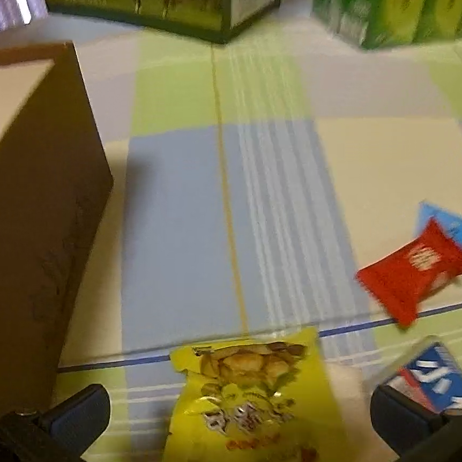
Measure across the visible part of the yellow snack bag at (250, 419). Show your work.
True size ≈ 7.5 cm
Endpoints: (169, 431), (336, 407)
Apparent size = sqrt((336 - 169)^2 + (431 - 407)^2) = 169 px
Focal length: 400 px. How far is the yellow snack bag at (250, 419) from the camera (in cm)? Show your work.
Distance from the camera = focal length * true size / apparent size = 400 * 7.5 / 169 = 17.8 cm
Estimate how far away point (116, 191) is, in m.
0.263
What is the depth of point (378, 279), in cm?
23.0
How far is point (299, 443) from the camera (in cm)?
15.9
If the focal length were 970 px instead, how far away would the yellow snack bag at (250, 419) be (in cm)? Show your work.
Distance from the camera = focal length * true size / apparent size = 970 * 7.5 / 169 = 43.0 cm
